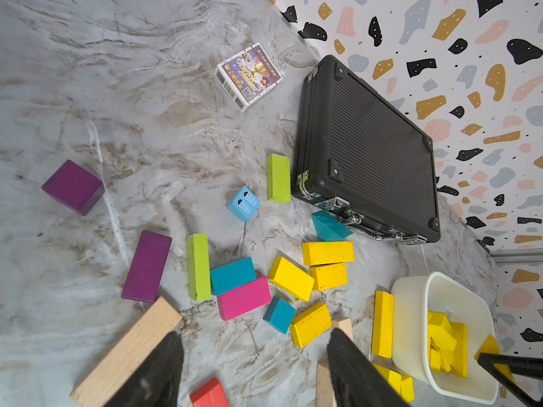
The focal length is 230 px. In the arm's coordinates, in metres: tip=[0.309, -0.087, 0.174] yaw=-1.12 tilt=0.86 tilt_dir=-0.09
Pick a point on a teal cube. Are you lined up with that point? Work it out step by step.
Teal cube: pixel (279, 315)
Spot straight below the gripper: (173, 300)
Offset right in the image ≈ 0.119 m
Offset up in the image ≈ -0.022 m
Image right, in the arm's axes = (cos(yaw), sin(yaw)) = (cos(-1.12), sin(-1.12)) = (0.436, -0.900)
Image up, in the arm's axes = (-sin(yaw), cos(yaw)) = (0.900, 0.436)
Move = offset right × image right + offset up × image up = 0.119 × (0.436, -0.900) + (-0.022) × (0.900, 0.436) = (0.032, -0.117) m
Goal = tip + move = (0.309, -0.087) + (0.032, -0.117) = (0.341, -0.204) m
Distance to move = √(0.032² + (-0.117)²) = 0.121 m
Lined up (within 0.02 m)? 0.121 ≥ 0.02, so no
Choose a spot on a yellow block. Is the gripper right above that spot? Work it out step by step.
Yellow block: pixel (288, 276)
Spot straight below the gripper: (173, 300)
Offset right in the image ≈ 0.135 m
Offset up in the image ≈ 0.020 m
Image right, in the arm's axes = (cos(yaw), sin(yaw)) = (cos(-1.12), sin(-1.12)) = (0.436, -0.900)
Image up, in the arm's axes = (-sin(yaw), cos(yaw)) = (0.900, 0.436)
Move = offset right × image right + offset up × image up = 0.135 × (0.436, -0.900) + 0.020 × (0.900, 0.436) = (0.077, -0.113) m
Goal = tip + move = (0.309, -0.087) + (0.077, -0.113) = (0.386, -0.200) m
Distance to move = √(0.077² + (-0.113)²) = 0.137 m
Lined up (within 0.02 m)? 0.137 ≥ 0.02, so no
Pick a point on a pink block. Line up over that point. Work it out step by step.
Pink block: pixel (247, 297)
Spot straight below the gripper: (173, 300)
Offset right in the image ≈ 0.077 m
Offset up in the image ≈ -0.001 m
Image right, in the arm's axes = (cos(yaw), sin(yaw)) = (cos(-1.12), sin(-1.12)) = (0.436, -0.900)
Image up, in the arm's axes = (-sin(yaw), cos(yaw)) = (0.900, 0.436)
Move = offset right × image right + offset up × image up = 0.077 × (0.436, -0.900) + (-0.001) × (0.900, 0.436) = (0.033, -0.070) m
Goal = tip + move = (0.309, -0.087) + (0.033, -0.070) = (0.342, -0.157) m
Distance to move = √(0.033² + (-0.070)²) = 0.077 m
Already lined up (within 0.02 m)? 0.077 ≥ 0.02, so no
